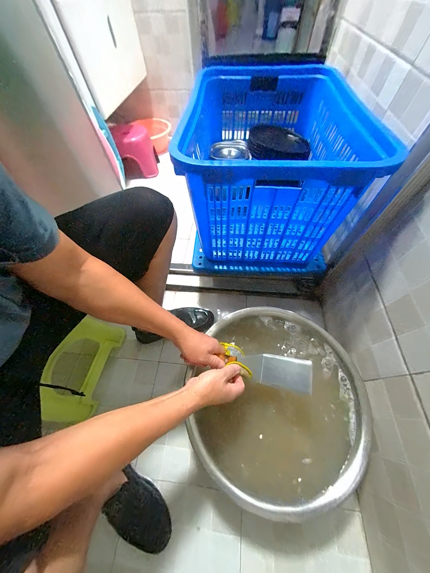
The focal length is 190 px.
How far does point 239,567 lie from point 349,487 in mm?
324

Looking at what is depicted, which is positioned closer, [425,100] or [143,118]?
[425,100]

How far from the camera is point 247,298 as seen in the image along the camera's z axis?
0.81 metres

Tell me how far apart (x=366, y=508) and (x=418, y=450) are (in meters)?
0.22

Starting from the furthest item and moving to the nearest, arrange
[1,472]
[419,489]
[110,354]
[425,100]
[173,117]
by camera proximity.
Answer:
[173,117] → [110,354] → [425,100] → [419,489] → [1,472]

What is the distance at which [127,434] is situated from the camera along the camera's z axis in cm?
29.8

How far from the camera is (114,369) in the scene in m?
0.67

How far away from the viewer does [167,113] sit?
1.45 m

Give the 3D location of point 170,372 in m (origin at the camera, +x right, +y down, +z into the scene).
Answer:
(-0.154, 0.305, 0.683)

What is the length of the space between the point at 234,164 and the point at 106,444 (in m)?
0.50

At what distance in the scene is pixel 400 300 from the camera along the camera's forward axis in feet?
1.40

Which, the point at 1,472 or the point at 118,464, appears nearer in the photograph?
the point at 1,472

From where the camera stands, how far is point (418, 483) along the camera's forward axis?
0.35 m

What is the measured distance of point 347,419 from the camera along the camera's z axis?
0.48 metres

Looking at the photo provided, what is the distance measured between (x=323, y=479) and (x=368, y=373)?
0.26 m

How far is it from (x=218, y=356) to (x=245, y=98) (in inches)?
39.52

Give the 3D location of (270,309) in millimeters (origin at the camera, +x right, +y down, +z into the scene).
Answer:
(180, 76, 623)

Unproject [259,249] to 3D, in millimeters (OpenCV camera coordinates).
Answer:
(144, -118, 619)

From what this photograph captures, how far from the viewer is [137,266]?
0.45m

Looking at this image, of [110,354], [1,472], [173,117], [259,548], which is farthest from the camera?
[173,117]

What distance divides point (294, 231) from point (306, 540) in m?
0.76

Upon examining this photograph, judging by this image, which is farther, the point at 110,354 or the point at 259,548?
the point at 110,354

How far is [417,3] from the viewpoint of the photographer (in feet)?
1.53
